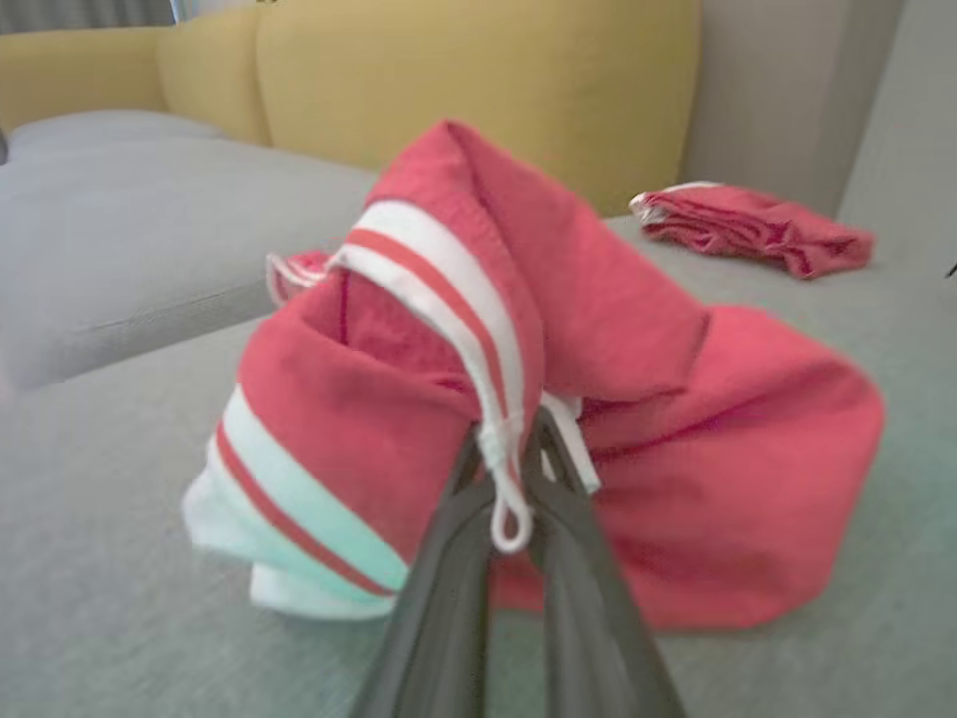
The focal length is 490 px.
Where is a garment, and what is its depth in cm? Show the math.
Position in the image: (726, 220)
Edge pixels: (634, 197), (869, 257)
Apparent span = sqrt((869 - 634)**2 + (257 - 197)**2) = 243 px
True span ~ 20.3 cm
Distance = focal length * true span / apparent span = 490 * 20.3 / 243 = 40.9 cm
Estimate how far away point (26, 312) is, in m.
0.416
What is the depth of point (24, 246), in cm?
52.2
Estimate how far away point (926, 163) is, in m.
0.782
